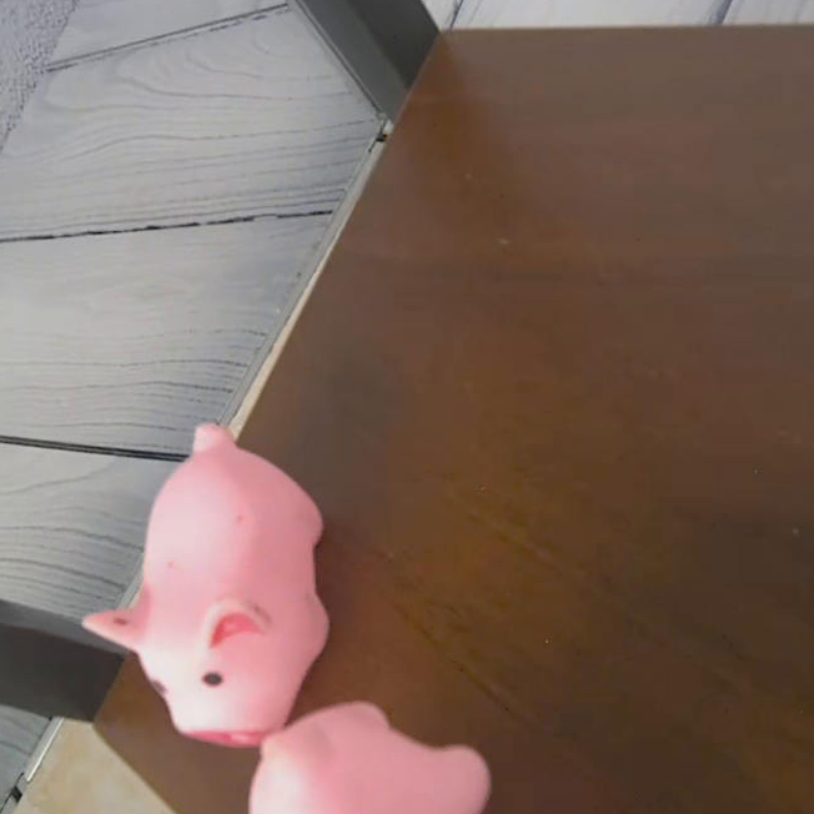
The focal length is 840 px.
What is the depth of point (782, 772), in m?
0.105
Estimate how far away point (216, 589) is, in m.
0.132
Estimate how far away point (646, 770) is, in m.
0.114
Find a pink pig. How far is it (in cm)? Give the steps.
Pixel: (222, 623)
Edges: (146, 548), (321, 648)
Size in pixels = sqrt((321 - 146)^2 + (648 - 548)^2) = 202 px
True size ≈ 3.3 cm
Depth = focal length * true size / size in pixels = 840 * 3.3 / 202 = 13.7 cm
